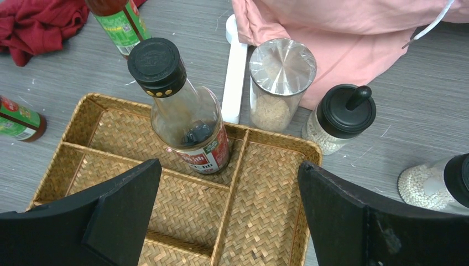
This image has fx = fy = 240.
What is the projected distance from the fingertips to the silver-lidded jar at (282, 62) along the approach direction? -> 0.132 m
Are you pointing at the silver-lidded jar at (282, 62) closely enough that the miss is under 0.027 m? -> no
How far past the fingertips, in the pointing direction, is the wicker tray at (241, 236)? -> 0.025 m
Quick one: depth of the sauce bottle at (23, 124)? -> 0.361 m
